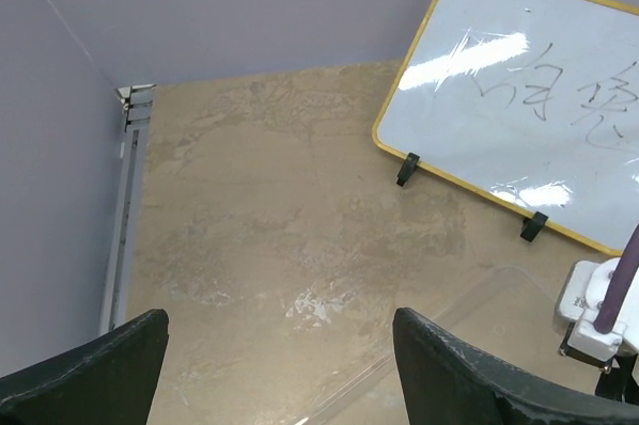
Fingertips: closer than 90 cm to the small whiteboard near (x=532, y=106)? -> Yes.
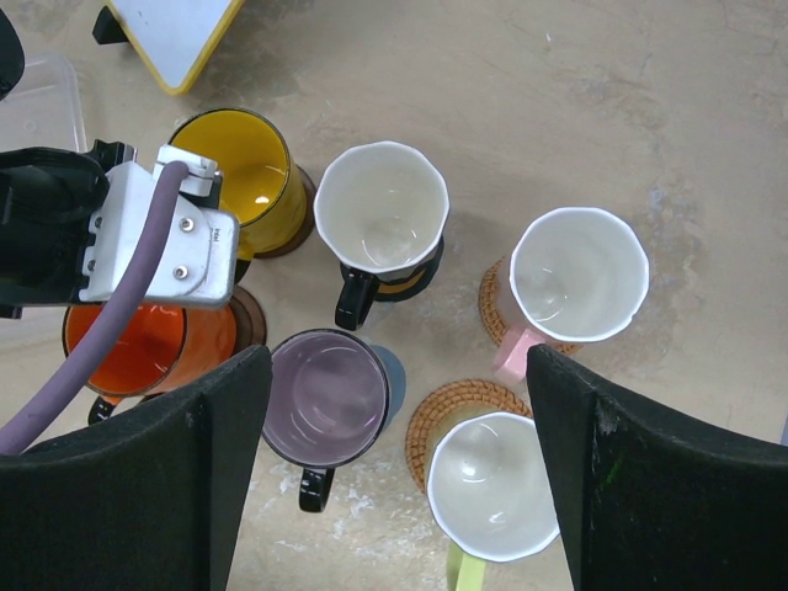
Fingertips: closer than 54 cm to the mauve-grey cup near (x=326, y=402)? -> Yes.
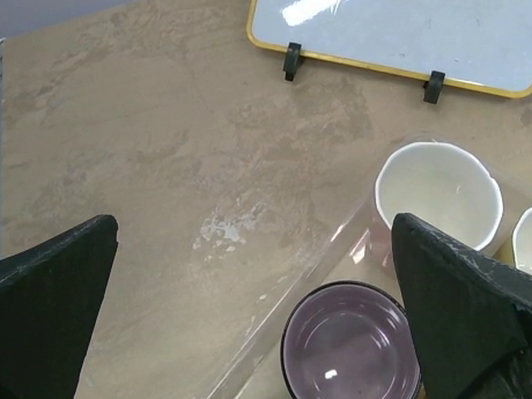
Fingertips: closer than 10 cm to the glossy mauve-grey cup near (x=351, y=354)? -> No.
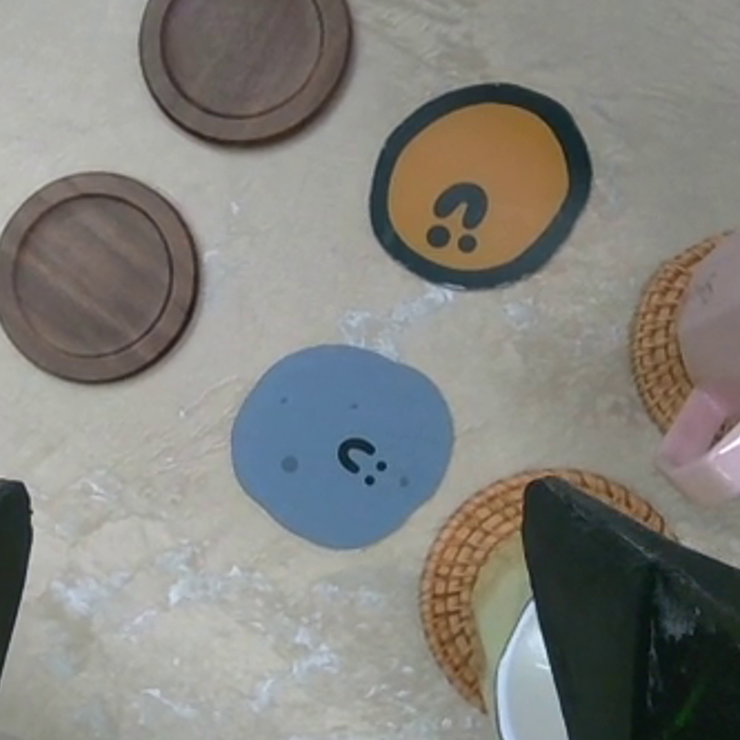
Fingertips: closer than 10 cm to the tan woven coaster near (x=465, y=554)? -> No.
